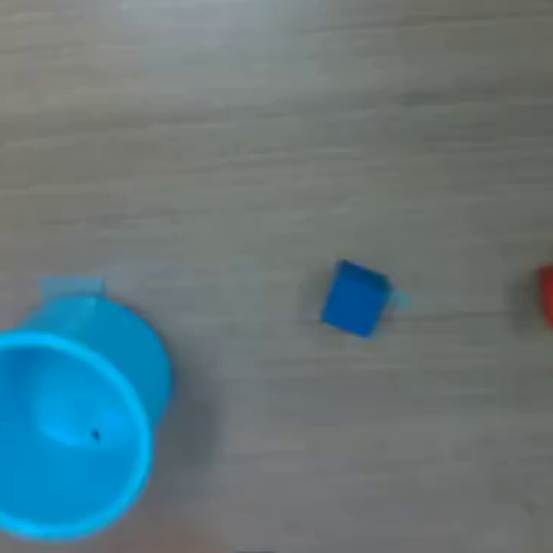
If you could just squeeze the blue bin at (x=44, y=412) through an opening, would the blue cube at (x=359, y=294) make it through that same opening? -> yes
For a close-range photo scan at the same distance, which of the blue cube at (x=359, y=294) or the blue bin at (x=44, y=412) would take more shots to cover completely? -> the blue bin
